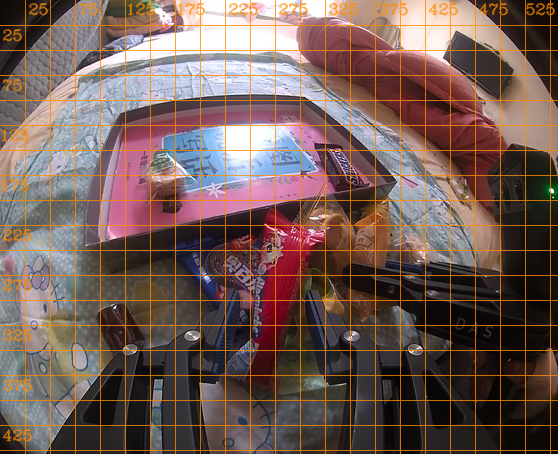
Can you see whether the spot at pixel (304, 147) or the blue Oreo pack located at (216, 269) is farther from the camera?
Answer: spot at pixel (304, 147)
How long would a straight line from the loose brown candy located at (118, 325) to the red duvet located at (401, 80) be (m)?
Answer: 0.896
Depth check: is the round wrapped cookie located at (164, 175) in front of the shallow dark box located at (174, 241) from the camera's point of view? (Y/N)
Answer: N
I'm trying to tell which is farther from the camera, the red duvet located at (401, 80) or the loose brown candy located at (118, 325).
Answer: red duvet
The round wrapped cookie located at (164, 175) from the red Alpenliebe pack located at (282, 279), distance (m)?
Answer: 0.132
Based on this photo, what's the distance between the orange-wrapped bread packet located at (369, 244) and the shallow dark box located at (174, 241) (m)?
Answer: 0.137
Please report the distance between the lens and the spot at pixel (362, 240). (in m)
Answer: 0.147
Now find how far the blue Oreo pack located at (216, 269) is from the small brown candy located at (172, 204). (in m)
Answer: 0.082
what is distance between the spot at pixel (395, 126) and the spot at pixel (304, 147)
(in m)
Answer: 0.405
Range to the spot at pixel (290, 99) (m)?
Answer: 0.308
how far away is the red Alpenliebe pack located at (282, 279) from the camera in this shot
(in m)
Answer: 0.115
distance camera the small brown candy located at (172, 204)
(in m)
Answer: 0.172
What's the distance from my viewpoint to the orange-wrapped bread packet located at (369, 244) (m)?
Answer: 0.143
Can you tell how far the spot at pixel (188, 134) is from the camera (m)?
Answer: 0.235
